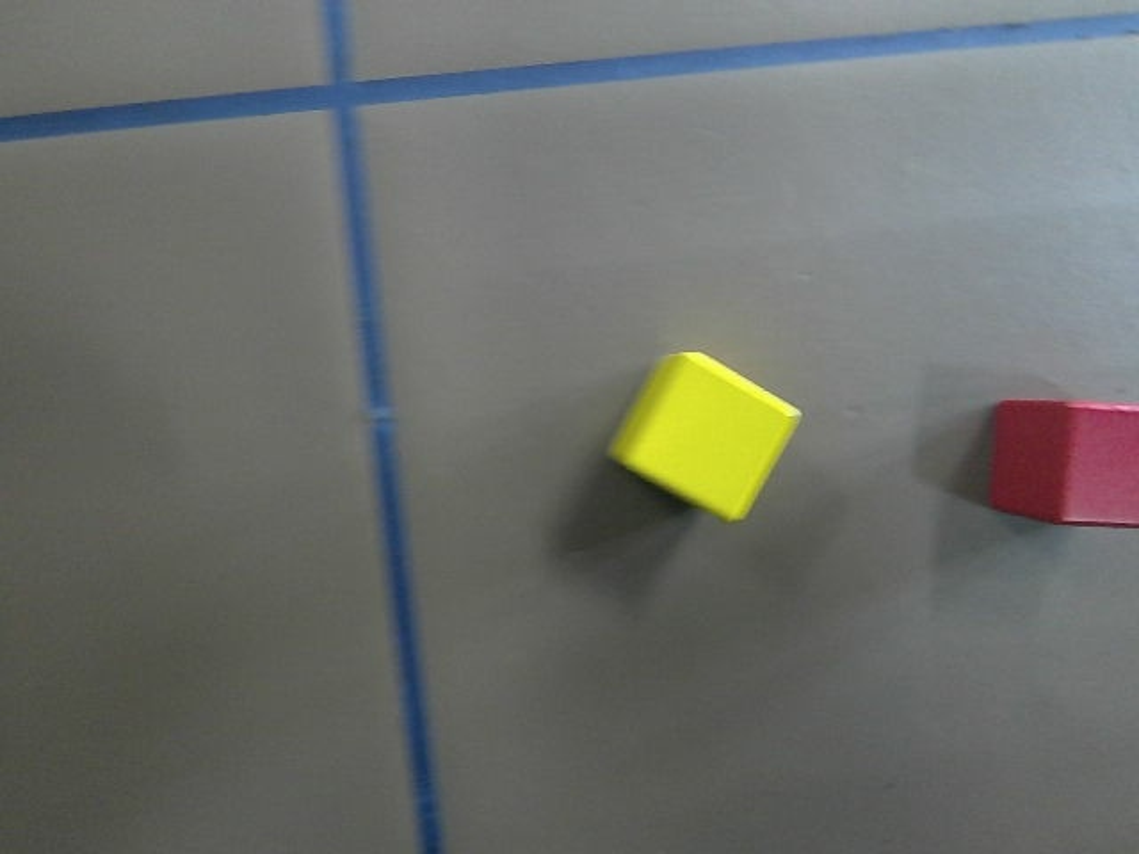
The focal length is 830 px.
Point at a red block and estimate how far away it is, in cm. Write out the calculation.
Position in the image: (1065, 454)
Endpoints: (1063, 522), (1068, 401)
Size in the image = √((1068 − 1063)² + (522 − 401)²) = 121 px
True size ≈ 4.4 cm
Distance = focal length × true size ÷ size in the image = 830 × 4.4 ÷ 121 = 30.2 cm
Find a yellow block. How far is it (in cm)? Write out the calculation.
Position in the image: (702, 435)
Endpoints: (640, 396), (771, 470)
Size in the image = √((771 − 640)² + (470 − 396)²) = 150 px
True size ≈ 5.5 cm
Distance = focal length × true size ÷ size in the image = 830 × 5.5 ÷ 150 = 30.4 cm
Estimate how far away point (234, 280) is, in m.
0.305
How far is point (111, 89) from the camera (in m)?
0.297
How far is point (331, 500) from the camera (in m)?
0.313
